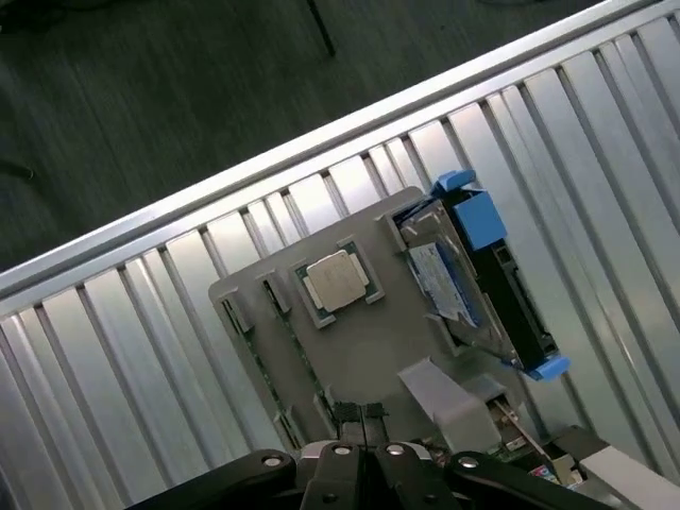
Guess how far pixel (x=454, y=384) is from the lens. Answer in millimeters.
Estimated at 284 mm.
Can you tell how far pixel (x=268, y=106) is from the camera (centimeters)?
I'd estimate 123.1 cm.
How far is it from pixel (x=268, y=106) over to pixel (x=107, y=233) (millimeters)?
I'd say 962 mm.
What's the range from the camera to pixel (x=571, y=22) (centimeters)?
39.0 cm or so.
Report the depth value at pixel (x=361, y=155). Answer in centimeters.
That's 38.2 cm.
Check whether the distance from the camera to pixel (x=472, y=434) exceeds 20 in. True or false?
False
